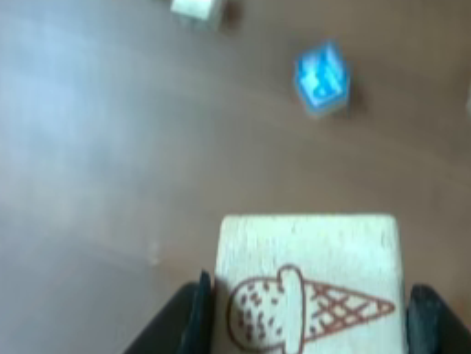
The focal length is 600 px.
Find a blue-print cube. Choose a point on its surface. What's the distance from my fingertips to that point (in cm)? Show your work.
Where the fingertips would meet: at (310, 314), depth ≈ 9.5 cm
Blue-print cube: at (323, 72), depth ≈ 41.1 cm
Forward = object depth - fingertip depth = 41.1 - 9.5 = 31.6 cm
Right of the fingertips ≈ 0.9 cm
Down from the fingertips ≈ -5.1 cm
Straight-line distance = √(forward² + right² + down²) = √(31.6² + 0.9² + (-5.1)²) = 32.0 cm
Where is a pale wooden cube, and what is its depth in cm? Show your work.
Location: (310, 316)
Edges: (214, 321), (403, 319)
Apparent span = √((403 - 214)² + (321 - 319)²) = 189 px
Physical span ≈ 2.8 cm
Depth = focal length · physical span / apparent span = 600 · 2.8 / 189 = 8.9 cm
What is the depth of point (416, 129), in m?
0.431
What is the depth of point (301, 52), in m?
0.447
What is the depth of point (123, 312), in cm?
40.8
